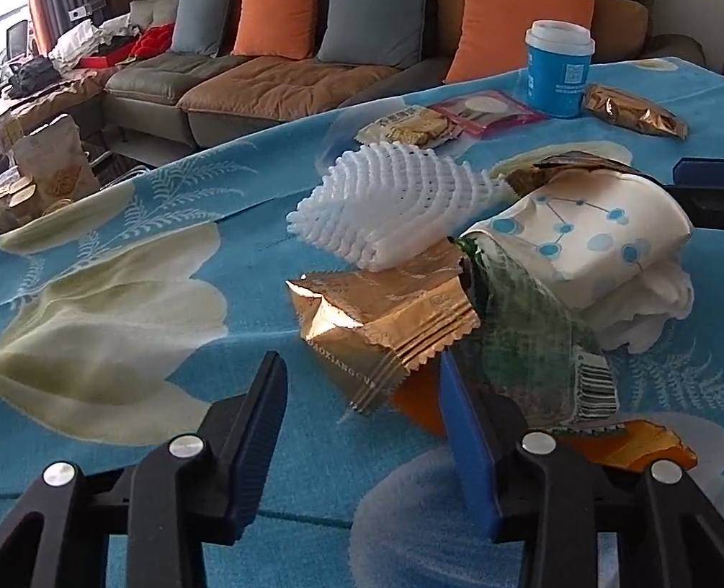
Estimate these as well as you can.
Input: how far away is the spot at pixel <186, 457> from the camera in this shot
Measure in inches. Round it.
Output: Approximately 3 inches
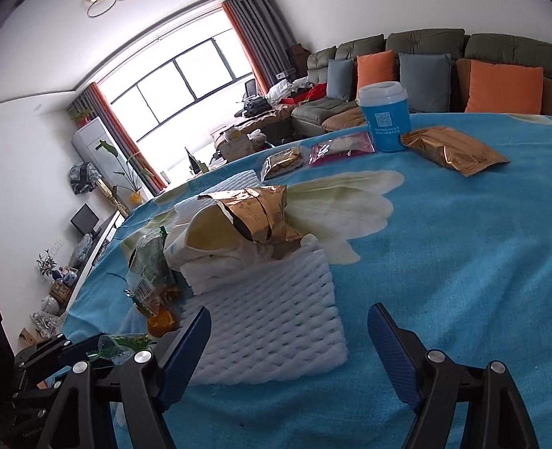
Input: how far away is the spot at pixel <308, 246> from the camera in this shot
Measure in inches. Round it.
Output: Approximately 7 inches
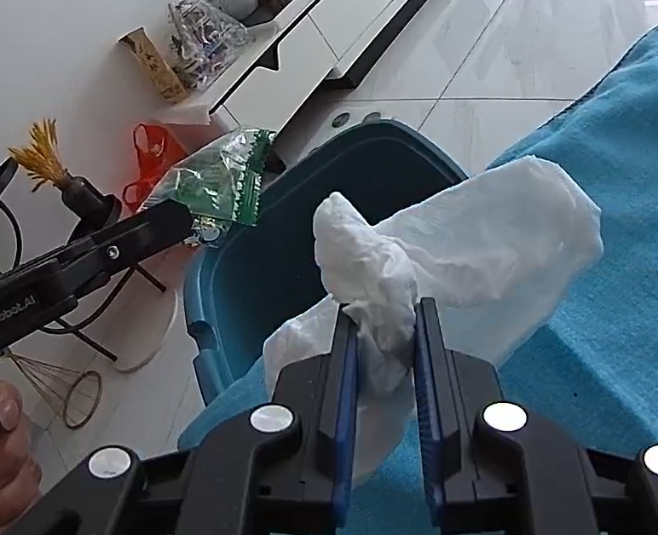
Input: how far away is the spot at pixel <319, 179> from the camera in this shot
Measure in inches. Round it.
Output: Approximately 15 inches
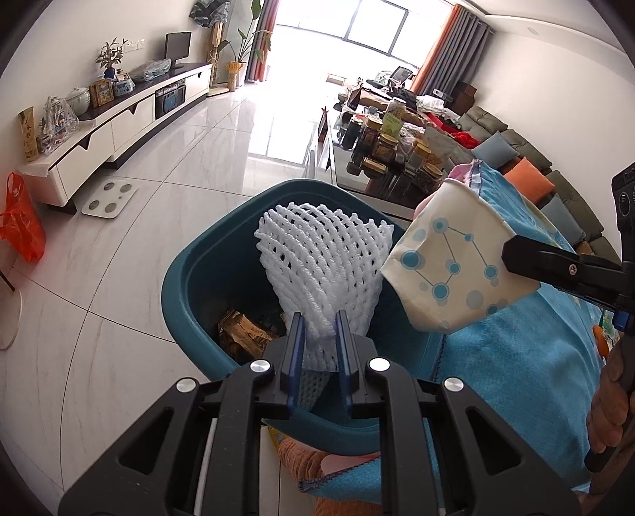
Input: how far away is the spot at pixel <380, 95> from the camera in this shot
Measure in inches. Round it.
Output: Approximately 85 inches
